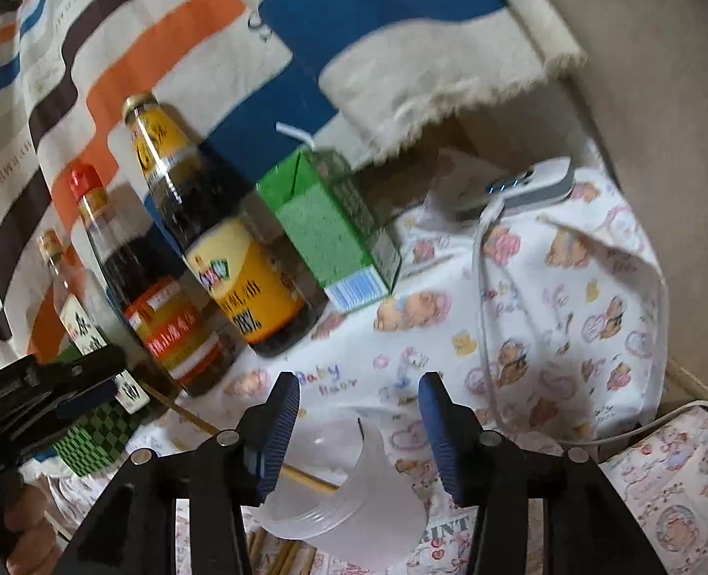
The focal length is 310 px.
how much further is the surface at 138,289 than the cup at 360,498 from the cam
Report lengths in centimetres.
=> 9.4
Give the depth of the surface at 392,100 relative to the camera. Report lengths in centimetres.
=> 11.9
Give me the range from the camera to the surface at 526,179. Report lengths in centimetres.
=> 17.7
